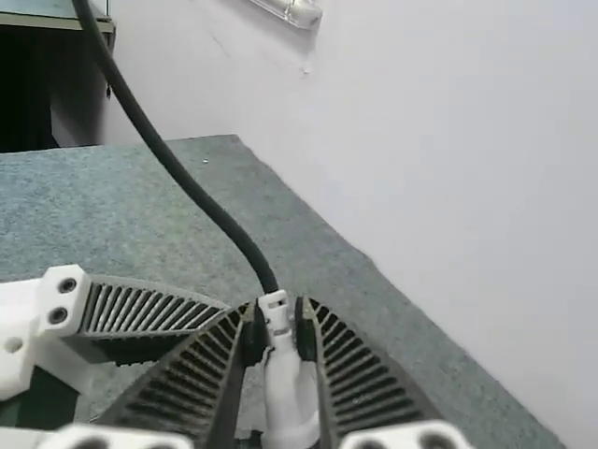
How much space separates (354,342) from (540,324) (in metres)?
0.447

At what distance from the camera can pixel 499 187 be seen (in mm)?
475

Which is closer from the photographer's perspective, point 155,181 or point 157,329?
point 157,329

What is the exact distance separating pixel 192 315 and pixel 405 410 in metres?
0.087

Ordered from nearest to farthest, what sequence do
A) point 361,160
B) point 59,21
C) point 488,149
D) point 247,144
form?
point 488,149 < point 361,160 < point 247,144 < point 59,21

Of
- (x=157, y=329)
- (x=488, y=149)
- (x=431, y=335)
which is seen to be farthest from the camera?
(x=431, y=335)

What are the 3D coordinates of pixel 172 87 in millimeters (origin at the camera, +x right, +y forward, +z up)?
(-306, 945, 307)

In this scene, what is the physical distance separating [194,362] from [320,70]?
0.599 metres

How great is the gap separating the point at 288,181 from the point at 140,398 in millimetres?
653

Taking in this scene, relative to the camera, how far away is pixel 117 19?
1.077m

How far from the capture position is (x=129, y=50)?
1.062 meters

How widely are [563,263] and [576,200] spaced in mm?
67

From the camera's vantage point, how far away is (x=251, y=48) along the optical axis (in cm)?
73.2

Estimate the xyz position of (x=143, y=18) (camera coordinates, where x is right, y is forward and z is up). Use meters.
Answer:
(-0.384, 0.981, 0.479)

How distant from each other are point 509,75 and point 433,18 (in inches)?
4.64

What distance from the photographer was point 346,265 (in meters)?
0.601

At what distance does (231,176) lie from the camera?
69.2 centimetres

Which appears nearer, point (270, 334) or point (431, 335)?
point (270, 334)

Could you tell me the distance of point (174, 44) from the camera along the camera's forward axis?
90.7cm

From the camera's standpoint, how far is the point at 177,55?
0.906m

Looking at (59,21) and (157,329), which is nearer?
(157,329)

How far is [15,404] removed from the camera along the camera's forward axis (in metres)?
0.121

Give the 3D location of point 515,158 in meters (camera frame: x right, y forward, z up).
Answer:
(0.222, 0.457, 0.072)
